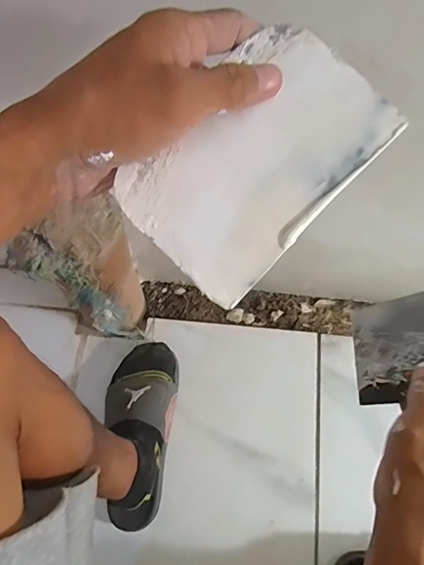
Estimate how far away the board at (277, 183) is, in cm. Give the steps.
Opposite edges: (346, 63), (164, 254)
Actual span ≈ 13.7 cm
Apparent span = √((346 - 164)² + (254 - 63)²) = 264 px
Focal length ≈ 420 px
Depth = focal length × actual span / apparent span = 420 × 13.7 / 264 = 21.8 cm
